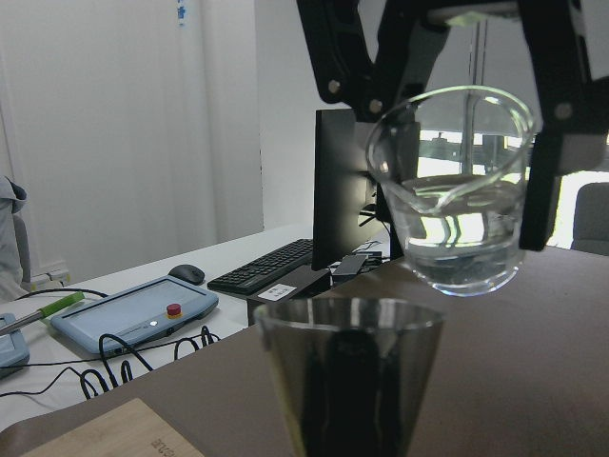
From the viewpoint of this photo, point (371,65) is 16.9 centimeters away.
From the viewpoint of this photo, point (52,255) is 233.8 centimeters away.
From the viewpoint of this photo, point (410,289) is 87.4 centimeters away.
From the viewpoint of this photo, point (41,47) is 212.4 centimeters away.
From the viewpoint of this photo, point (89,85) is 231.9 centimeters away.
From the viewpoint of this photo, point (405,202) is 15.6 centimeters away.
